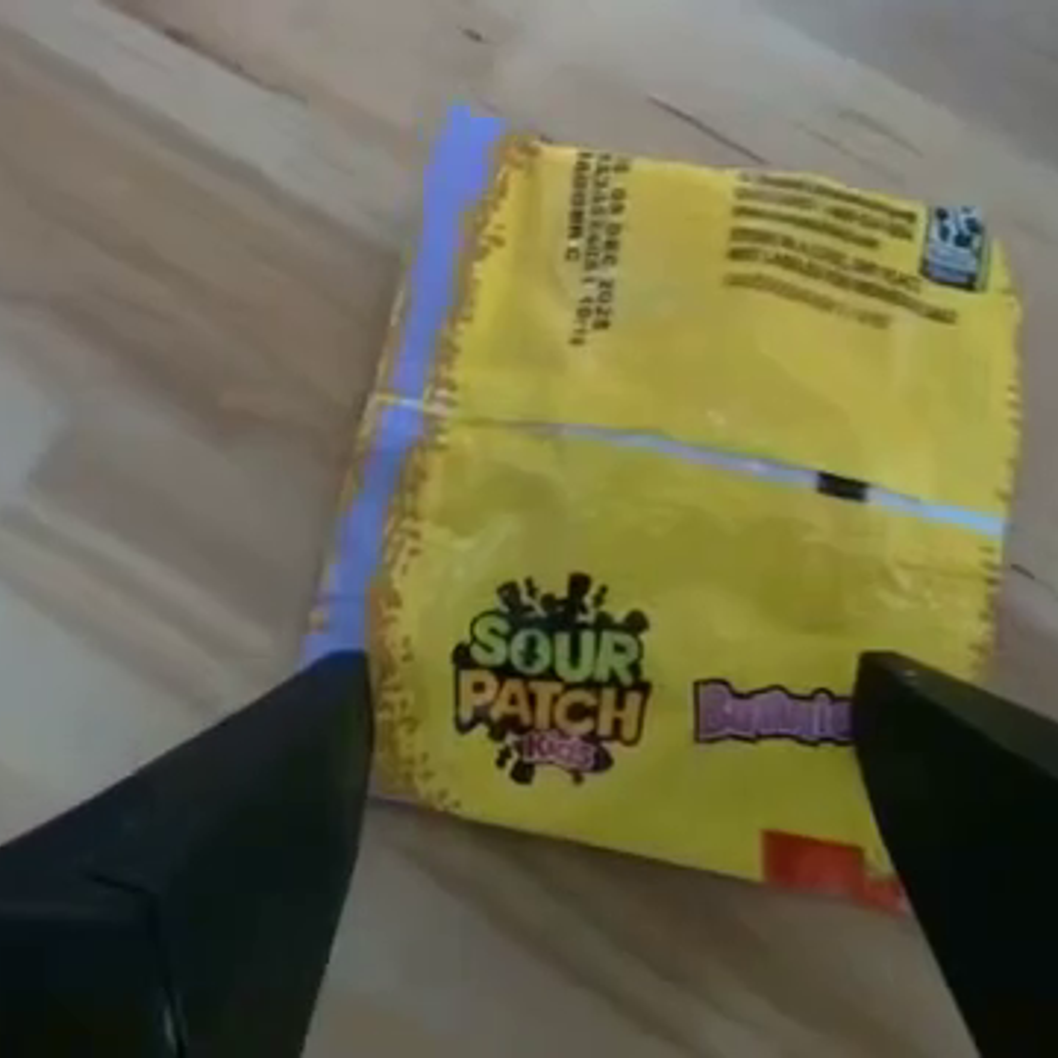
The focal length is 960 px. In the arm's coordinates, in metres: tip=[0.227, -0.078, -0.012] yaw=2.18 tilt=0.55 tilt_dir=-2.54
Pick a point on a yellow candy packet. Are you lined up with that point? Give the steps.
Yellow candy packet: at (680, 559)
Going straight down, the gripper lands at: (630, 690)
Gap right in the image ≈ 0.007 m
Gap up in the image ≈ 0.015 m
Image right, in the arm's axes = (cos(yaw), sin(yaw)) = (cos(2.18), sin(2.18)) = (-0.572, 0.820)
Image up, in the arm's axes = (-sin(yaw), cos(yaw)) = (-0.820, -0.572)
Move = gap right × image right + gap up × image up = 0.007 × (-0.572, 0.820) + 0.015 × (-0.820, -0.572) = (-0.016, -0.003) m
New position = tip + move = (0.227, -0.078) + (-0.016, -0.003) = (0.211, -0.081) m
Length of the move = √((-0.016)² + (-0.003)²) = 0.016 m
Lined up (within 0.02 m)? 0.016 < 0.02, so yes
